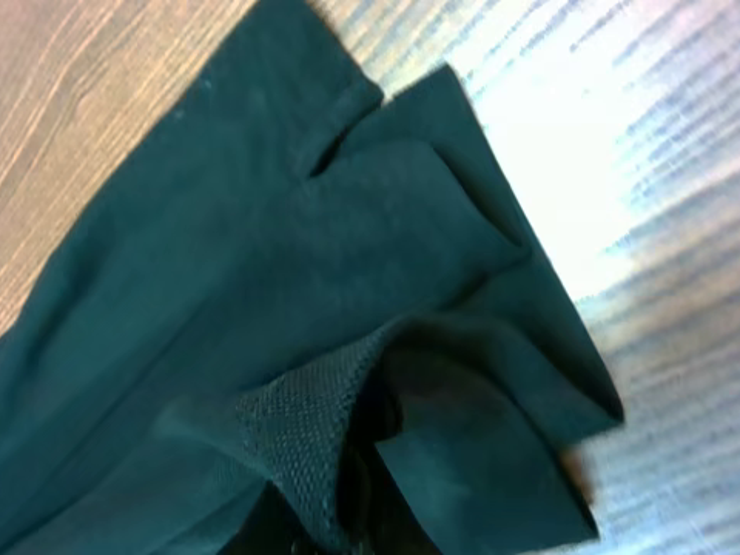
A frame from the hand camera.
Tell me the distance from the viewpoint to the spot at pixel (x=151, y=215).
Close to 22.5 cm.
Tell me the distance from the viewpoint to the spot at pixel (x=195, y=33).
Close to 21.9 cm.
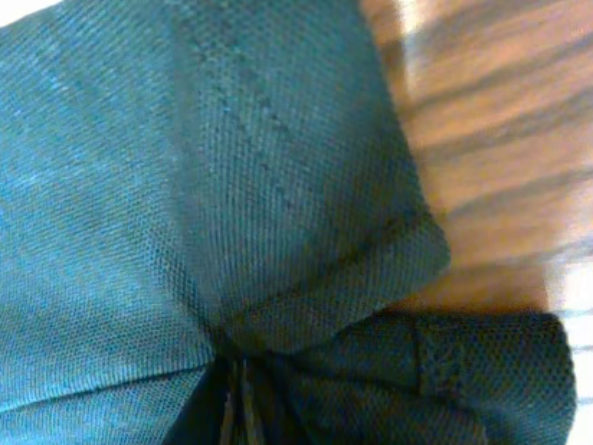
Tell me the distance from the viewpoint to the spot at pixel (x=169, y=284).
Close to 8.7 cm.
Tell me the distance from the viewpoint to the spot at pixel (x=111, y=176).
Close to 8.1 cm.
